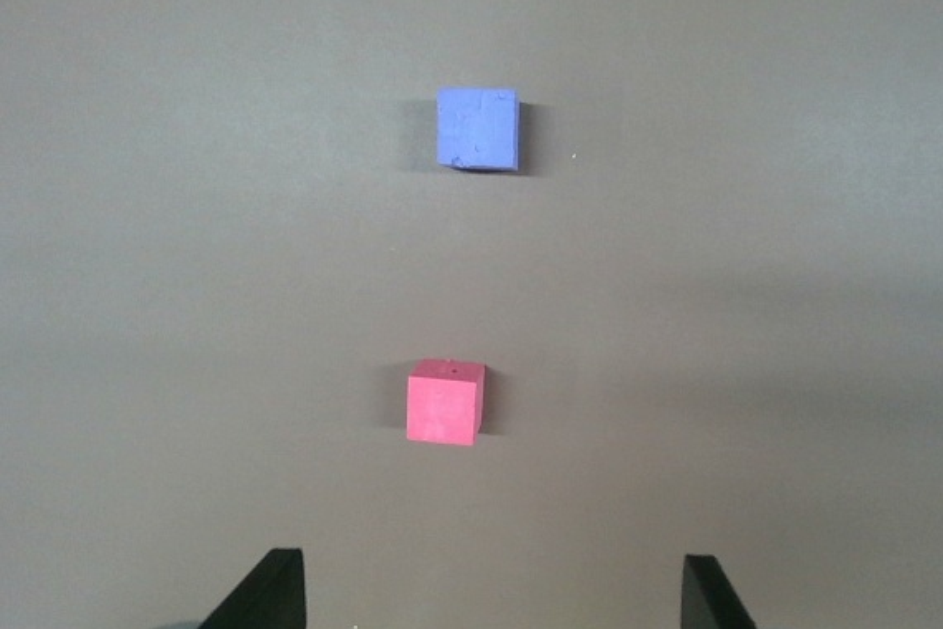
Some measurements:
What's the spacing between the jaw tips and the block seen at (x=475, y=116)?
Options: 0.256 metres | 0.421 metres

0.421 metres

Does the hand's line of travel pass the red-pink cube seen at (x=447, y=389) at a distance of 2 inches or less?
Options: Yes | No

No

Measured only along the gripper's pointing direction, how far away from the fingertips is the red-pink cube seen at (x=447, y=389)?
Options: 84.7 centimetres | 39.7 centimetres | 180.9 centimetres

39.7 centimetres

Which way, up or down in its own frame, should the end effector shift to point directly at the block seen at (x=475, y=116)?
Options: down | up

up

